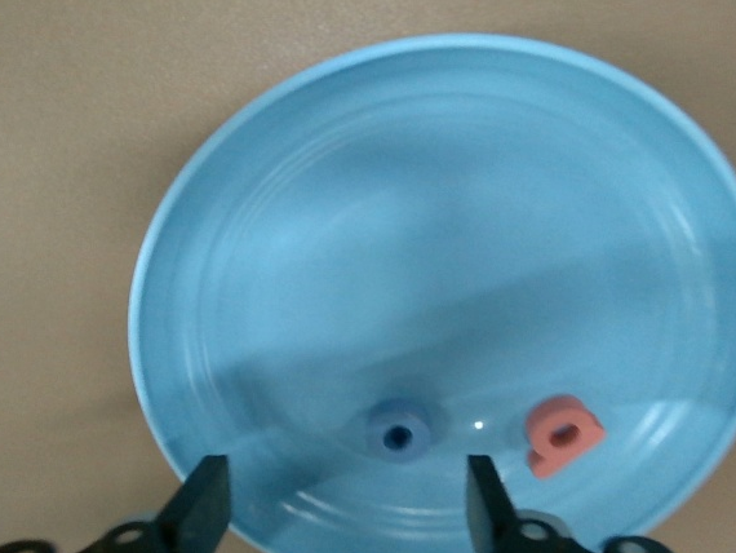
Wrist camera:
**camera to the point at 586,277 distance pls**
16.4 centimetres, roughly.

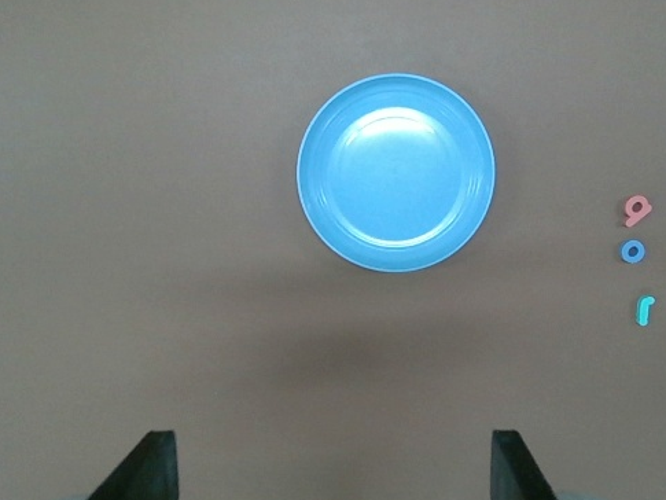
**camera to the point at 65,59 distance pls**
55.4 centimetres, roughly.

